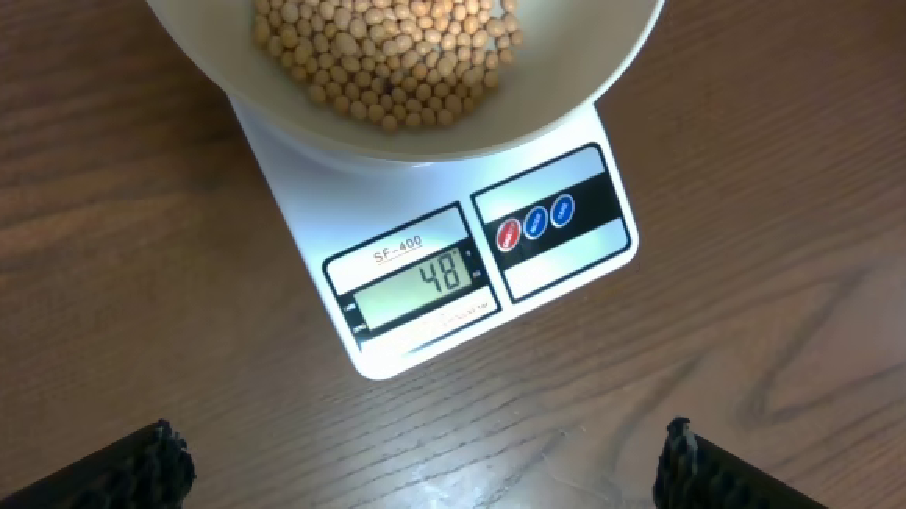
To line the tool tip up with the bowl at (572, 108), do you move up or down in the image?
Answer: To face the bowl at (572, 108) head-on, the arm should shift in its camera frame up.
Fingertips to the scale at (439, 313): how far, in inches?
Answer: The gap from the gripper tips to the scale at (439, 313) is around 6 inches.
How much reach is still needed along the approach axis to get level with the bowl at (572, 108), in inches?
Answer: Counting only the direction the gripper points, the bowl at (572, 108) is ahead of the jaw tips by 4 inches.
Give me the side offset to the bowl at (572, 108), measured from the fingertips. Give it in inches.
Answer: The side offset from the fingertips to the bowl at (572, 108) works out to 2 inches right.
